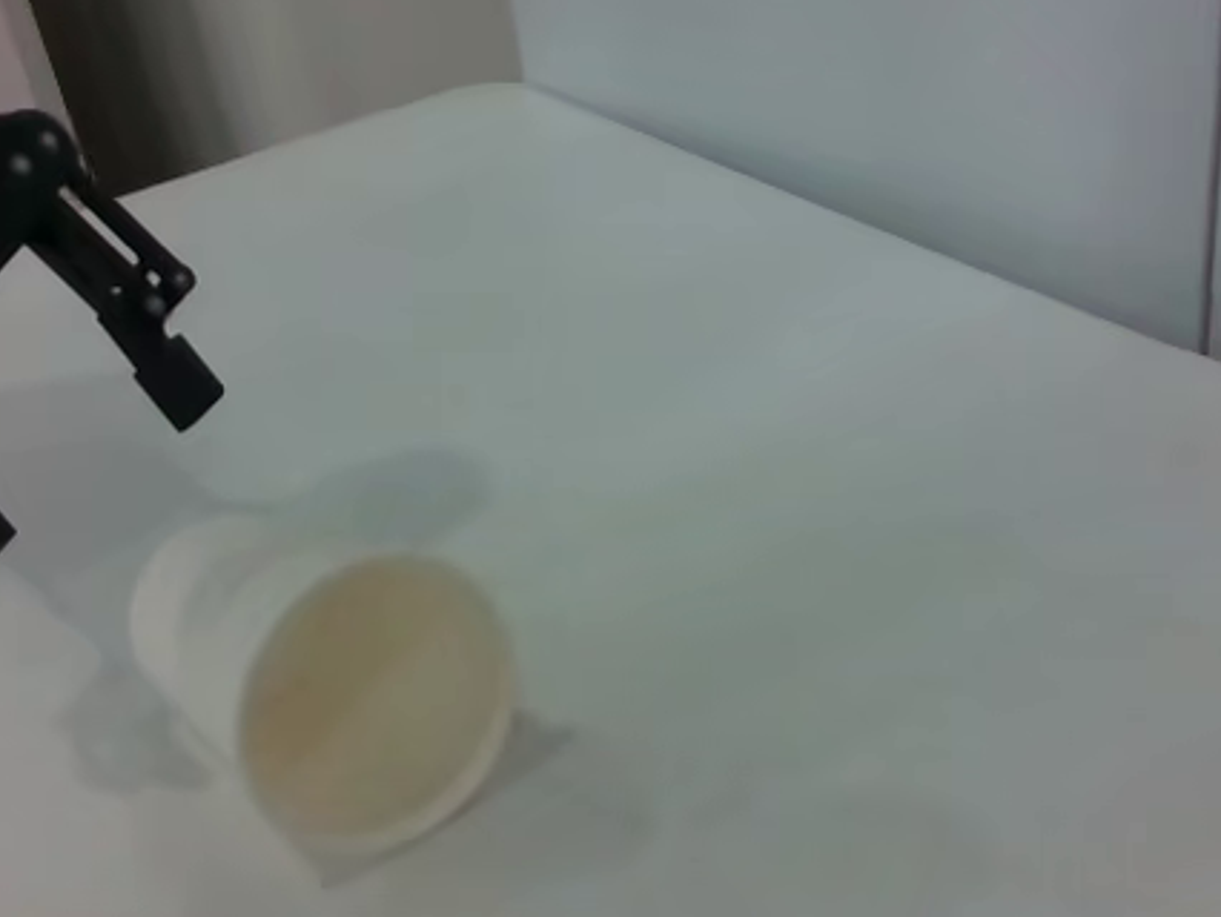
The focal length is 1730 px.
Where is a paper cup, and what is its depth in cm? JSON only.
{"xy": [339, 671], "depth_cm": 40.2}
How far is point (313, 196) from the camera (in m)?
0.771
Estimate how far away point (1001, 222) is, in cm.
62.4
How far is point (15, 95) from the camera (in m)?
1.774
